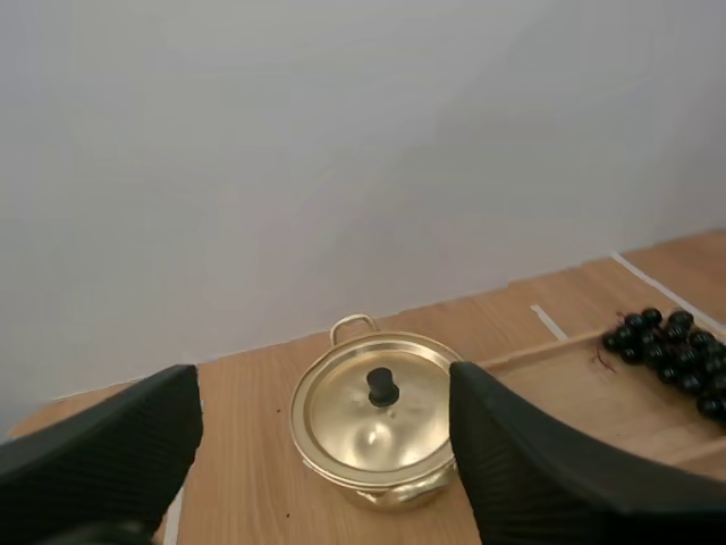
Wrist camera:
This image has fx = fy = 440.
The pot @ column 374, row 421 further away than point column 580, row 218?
No.
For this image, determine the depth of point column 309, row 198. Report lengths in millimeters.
495 millimeters.
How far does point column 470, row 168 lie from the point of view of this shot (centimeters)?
52 centimeters.
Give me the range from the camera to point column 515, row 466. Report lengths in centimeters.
8 centimeters.
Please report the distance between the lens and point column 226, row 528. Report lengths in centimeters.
39 centimeters.
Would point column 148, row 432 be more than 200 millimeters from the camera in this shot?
No.
